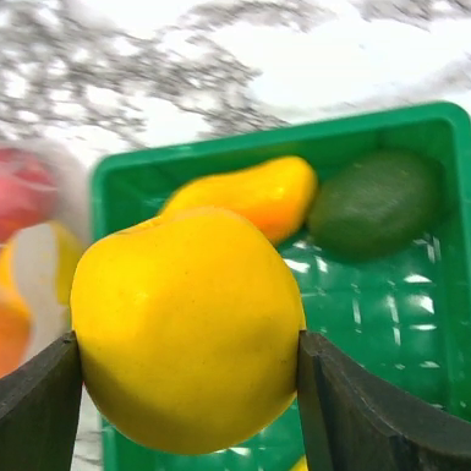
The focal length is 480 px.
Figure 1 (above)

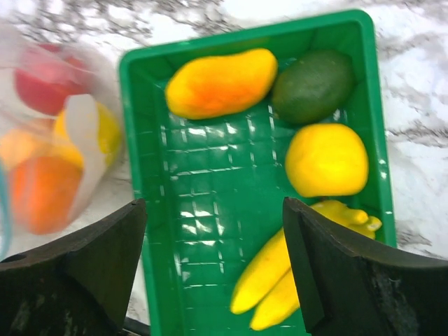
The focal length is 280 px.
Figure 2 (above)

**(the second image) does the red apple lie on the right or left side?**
Left.

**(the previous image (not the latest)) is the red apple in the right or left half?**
Left.

